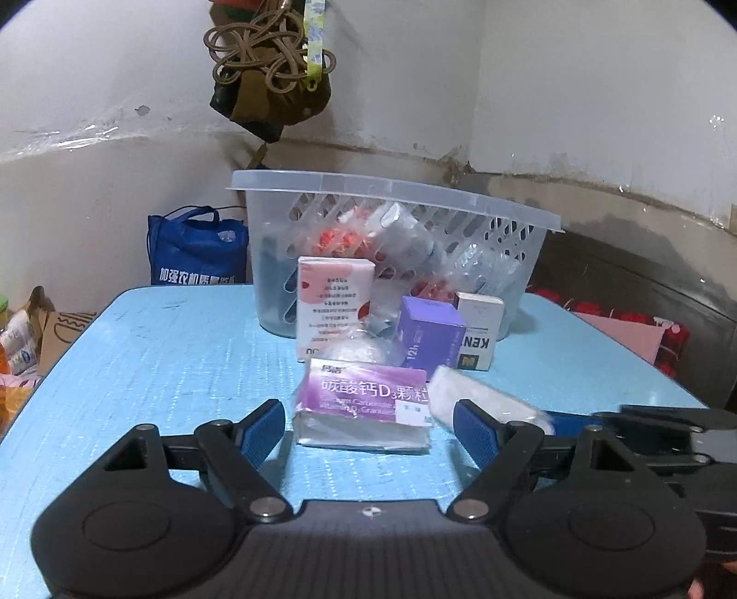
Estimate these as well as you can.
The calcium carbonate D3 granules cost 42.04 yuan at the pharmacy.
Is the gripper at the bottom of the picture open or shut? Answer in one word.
Open
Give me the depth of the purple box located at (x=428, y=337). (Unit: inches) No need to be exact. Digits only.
9
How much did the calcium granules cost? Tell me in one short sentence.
The calcium granules cost 42.04 yuan.
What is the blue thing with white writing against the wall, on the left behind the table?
a blue bag
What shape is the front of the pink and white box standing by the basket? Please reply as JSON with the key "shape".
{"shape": "rectangle"}
